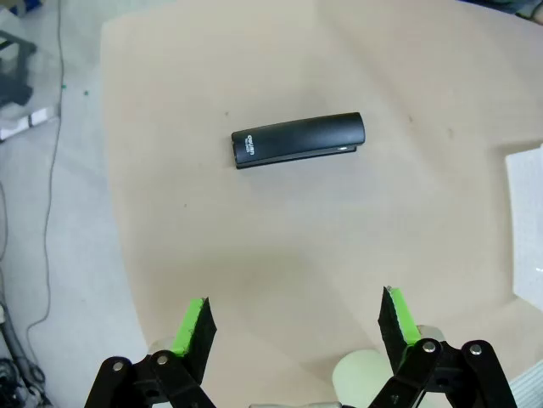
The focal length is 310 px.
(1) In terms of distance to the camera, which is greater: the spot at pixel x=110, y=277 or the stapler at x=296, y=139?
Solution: The spot at pixel x=110, y=277
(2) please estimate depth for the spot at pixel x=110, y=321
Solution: About 108.9 cm
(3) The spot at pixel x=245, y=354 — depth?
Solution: About 30.2 cm
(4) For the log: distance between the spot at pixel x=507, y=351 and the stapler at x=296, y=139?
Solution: About 45.6 cm
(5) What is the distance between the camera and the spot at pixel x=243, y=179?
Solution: About 29.2 cm
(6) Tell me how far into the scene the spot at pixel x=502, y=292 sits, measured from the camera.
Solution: About 32.9 cm
